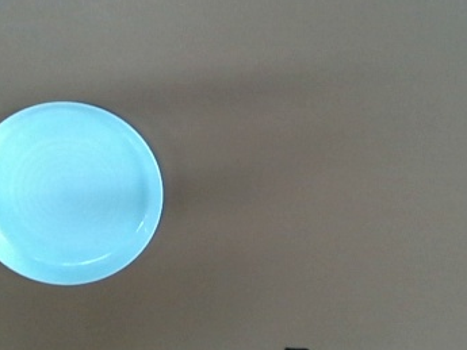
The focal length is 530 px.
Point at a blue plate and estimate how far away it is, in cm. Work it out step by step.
Position in the image: (67, 192)
Edge pixels: (64, 102), (64, 285)
Span in pixels = 285 - 102 = 183 px
Real span ≈ 18.5 cm
Depth = focal length · real span / span in pixels = 530 · 18.5 / 183 = 53.6 cm
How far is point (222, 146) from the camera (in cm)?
52.2
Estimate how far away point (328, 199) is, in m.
0.55
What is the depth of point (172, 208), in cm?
53.3
